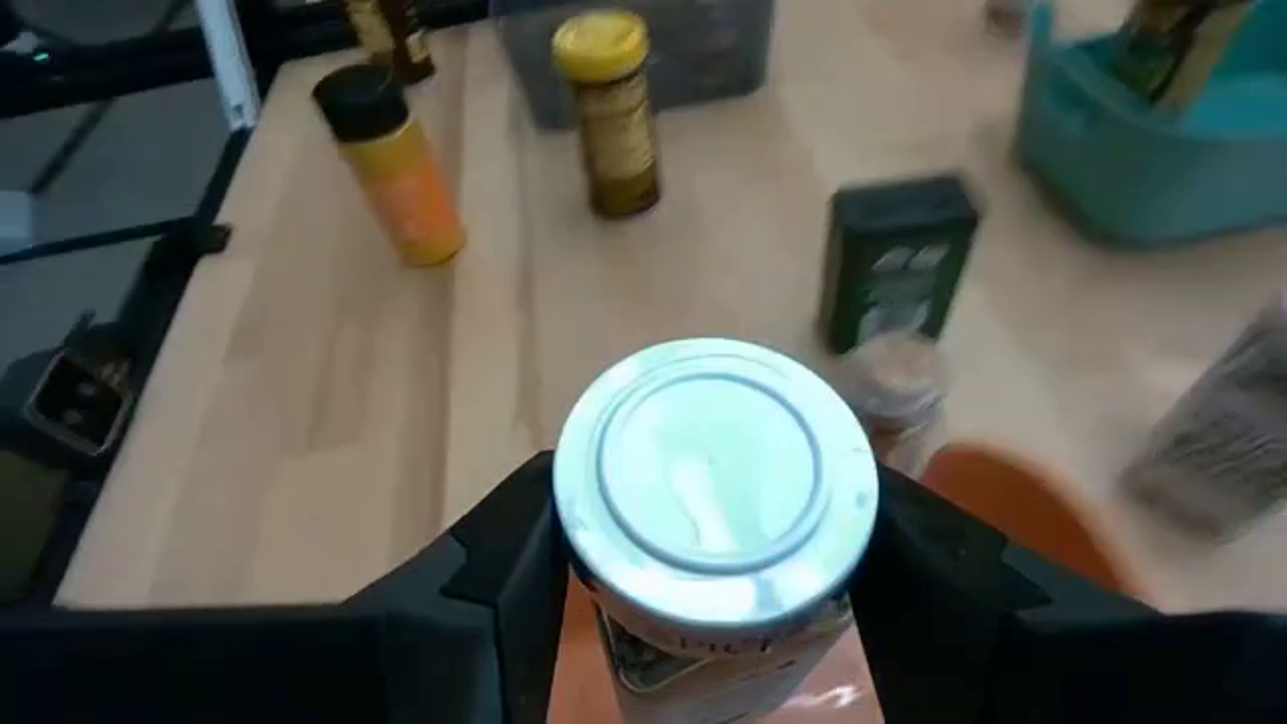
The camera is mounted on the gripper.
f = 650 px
Input: Compared to 3 cm, is the lid at pixel column 716, row 469 wider?
Output: Yes.
